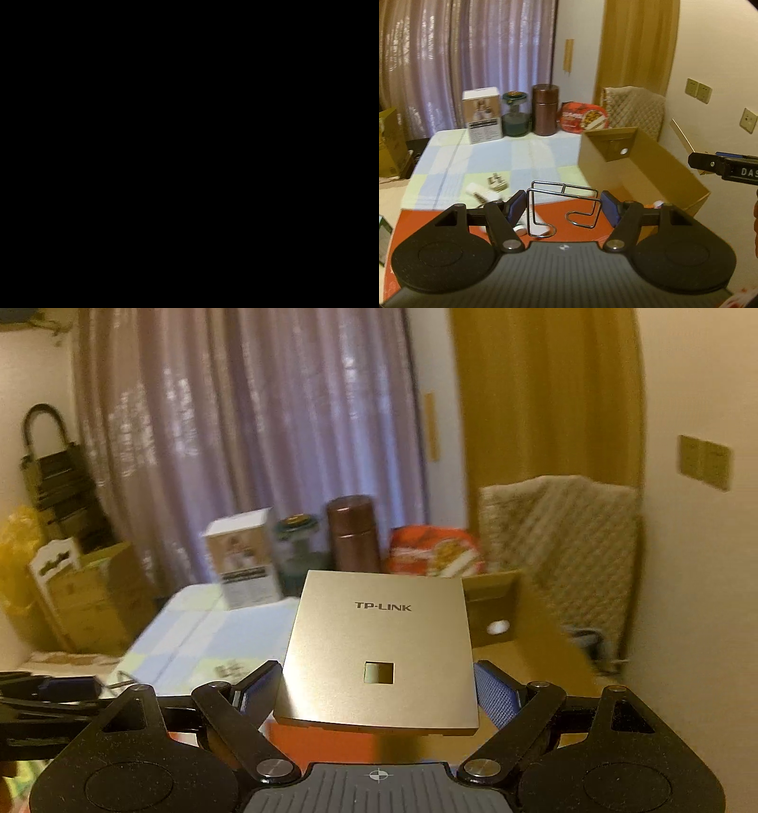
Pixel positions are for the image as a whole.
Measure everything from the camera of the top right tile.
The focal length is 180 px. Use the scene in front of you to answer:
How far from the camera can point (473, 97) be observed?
544 millimetres

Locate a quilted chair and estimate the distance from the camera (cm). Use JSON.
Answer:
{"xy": [635, 107], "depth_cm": 85.4}

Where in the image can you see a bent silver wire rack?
(563, 193)

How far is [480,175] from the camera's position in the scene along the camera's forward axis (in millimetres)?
505

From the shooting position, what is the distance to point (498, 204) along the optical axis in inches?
3.95

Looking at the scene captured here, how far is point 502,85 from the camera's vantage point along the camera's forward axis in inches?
55.47

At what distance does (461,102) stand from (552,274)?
1629mm

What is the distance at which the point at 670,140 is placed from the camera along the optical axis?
0.969m

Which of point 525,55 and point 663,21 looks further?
point 525,55

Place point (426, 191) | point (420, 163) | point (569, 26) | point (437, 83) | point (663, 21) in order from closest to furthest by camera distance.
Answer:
point (426, 191) → point (420, 163) → point (663, 21) → point (569, 26) → point (437, 83)

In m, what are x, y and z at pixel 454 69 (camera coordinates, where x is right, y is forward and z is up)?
(-0.890, 1.135, 0.665)

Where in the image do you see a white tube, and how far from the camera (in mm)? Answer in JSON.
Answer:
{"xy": [481, 193], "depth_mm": 425}

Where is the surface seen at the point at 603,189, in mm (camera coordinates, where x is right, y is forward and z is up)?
(95, 424, -95)

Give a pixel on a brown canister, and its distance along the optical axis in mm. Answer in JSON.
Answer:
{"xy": [545, 109], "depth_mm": 673}

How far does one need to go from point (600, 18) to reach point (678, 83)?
58.5 cm

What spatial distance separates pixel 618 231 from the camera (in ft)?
0.229

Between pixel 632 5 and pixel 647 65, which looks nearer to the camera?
pixel 632 5

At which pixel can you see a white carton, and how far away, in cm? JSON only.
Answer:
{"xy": [483, 114], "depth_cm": 59.0}

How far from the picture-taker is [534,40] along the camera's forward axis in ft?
4.281

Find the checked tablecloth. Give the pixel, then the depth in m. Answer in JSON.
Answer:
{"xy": [486, 156], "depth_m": 0.579}

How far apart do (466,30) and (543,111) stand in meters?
1.141

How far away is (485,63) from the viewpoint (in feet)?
4.164

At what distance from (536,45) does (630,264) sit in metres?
1.622
